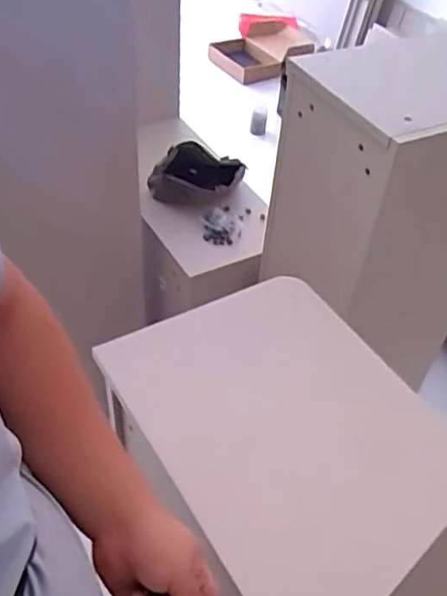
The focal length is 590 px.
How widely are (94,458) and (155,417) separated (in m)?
0.219

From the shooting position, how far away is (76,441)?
0.522 meters

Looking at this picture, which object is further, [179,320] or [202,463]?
[179,320]

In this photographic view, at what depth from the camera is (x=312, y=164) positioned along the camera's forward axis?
1.115 m

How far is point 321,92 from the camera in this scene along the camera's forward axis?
3.273 feet

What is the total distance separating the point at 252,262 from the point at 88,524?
0.972m

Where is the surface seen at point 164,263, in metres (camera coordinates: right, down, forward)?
(-0.150, -0.085, 1.530)

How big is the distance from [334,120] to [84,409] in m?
0.691

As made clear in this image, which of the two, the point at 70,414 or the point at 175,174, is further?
the point at 175,174

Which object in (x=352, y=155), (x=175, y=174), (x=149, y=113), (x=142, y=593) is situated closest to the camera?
(x=142, y=593)

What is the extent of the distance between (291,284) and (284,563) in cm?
38.3

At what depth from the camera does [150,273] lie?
5.179 feet

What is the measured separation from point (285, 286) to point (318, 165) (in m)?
0.338

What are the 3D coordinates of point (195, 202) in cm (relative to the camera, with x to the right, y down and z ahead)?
(-6.9, -23.5, 149.1)

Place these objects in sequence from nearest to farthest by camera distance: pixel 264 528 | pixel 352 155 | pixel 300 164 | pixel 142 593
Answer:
pixel 142 593 < pixel 264 528 < pixel 352 155 < pixel 300 164

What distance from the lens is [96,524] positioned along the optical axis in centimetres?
51.7

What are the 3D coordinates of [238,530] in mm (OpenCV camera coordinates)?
(18, 276, 688)

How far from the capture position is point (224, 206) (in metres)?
1.532

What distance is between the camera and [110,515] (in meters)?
0.516

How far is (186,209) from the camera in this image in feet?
4.959

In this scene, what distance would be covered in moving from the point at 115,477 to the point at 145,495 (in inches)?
1.21

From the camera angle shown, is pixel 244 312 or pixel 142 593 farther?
pixel 244 312

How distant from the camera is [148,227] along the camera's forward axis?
4.956ft
